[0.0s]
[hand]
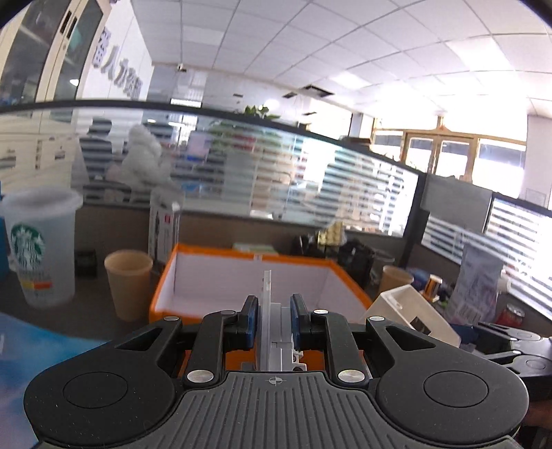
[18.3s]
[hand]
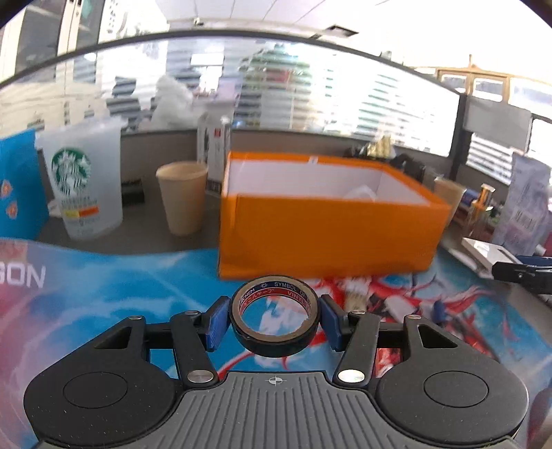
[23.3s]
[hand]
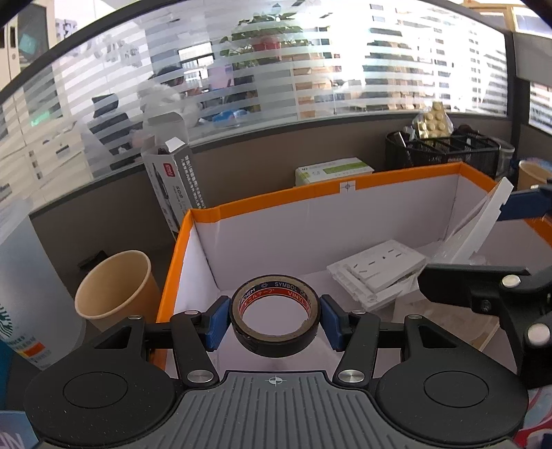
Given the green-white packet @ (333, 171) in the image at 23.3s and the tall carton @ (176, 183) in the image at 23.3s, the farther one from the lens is the green-white packet.
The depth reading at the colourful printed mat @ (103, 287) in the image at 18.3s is 24 centimeters.
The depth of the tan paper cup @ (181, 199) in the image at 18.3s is 33 centimeters.
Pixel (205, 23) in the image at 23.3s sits 22 centimeters from the camera.
